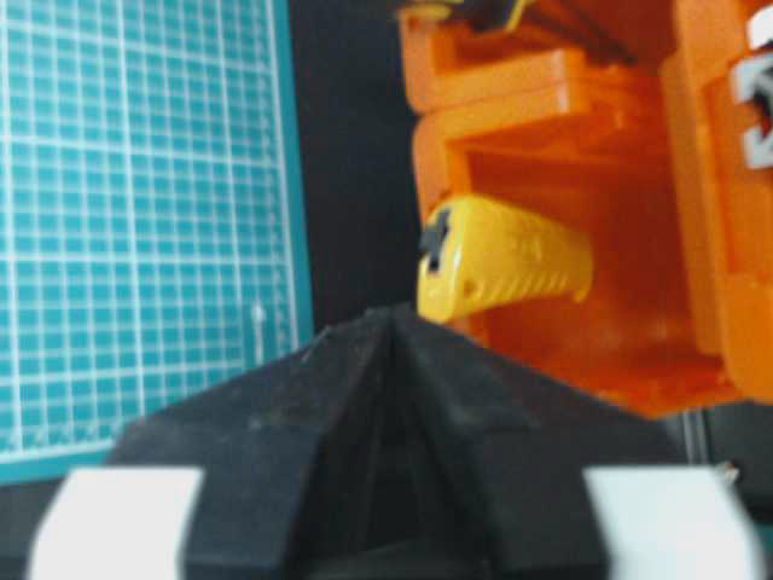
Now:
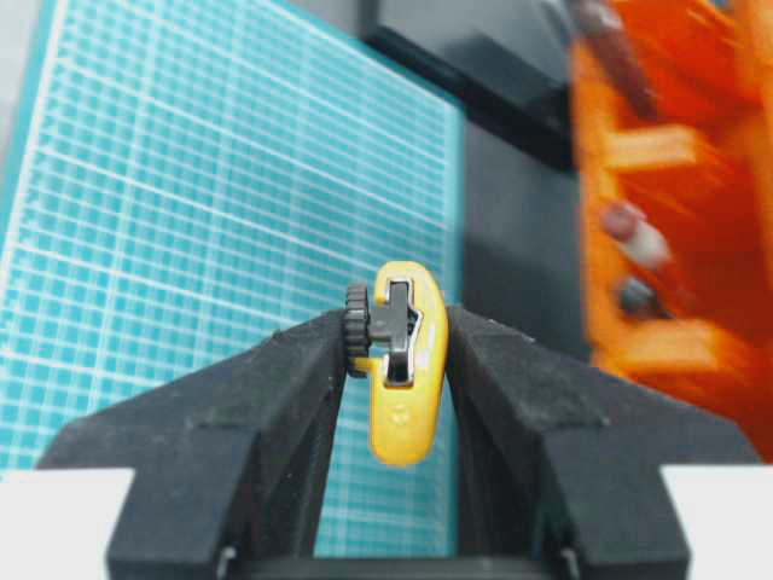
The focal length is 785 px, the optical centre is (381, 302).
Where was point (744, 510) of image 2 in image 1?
on the gripper
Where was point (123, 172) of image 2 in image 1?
out of view
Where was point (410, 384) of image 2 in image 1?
moved
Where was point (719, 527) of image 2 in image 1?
on the gripper
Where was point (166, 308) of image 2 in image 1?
out of view
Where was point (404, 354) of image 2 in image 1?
moved
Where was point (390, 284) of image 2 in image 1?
moved
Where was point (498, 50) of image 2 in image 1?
out of view
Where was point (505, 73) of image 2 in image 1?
out of view
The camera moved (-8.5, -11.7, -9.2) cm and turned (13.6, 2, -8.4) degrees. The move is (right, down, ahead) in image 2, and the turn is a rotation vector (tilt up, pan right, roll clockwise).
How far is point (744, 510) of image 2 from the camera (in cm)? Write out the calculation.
Match in image 1: it moves with the camera, so can't triangulate
Estimated depth ≈ 7.8 cm
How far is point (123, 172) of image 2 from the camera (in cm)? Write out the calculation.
Match in image 1: out of view, so can't triangulate
Estimated depth ≈ 40.1 cm
